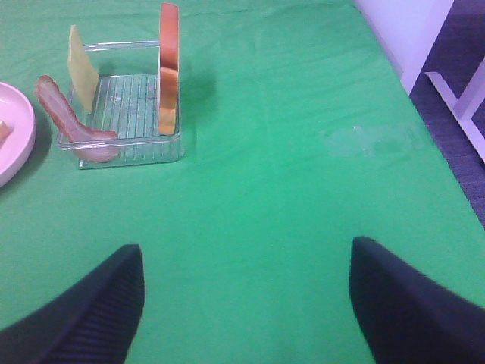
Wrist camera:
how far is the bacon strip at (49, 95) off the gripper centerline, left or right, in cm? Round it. left by 20 centimeters
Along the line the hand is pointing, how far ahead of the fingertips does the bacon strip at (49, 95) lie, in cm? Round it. 30 centimeters
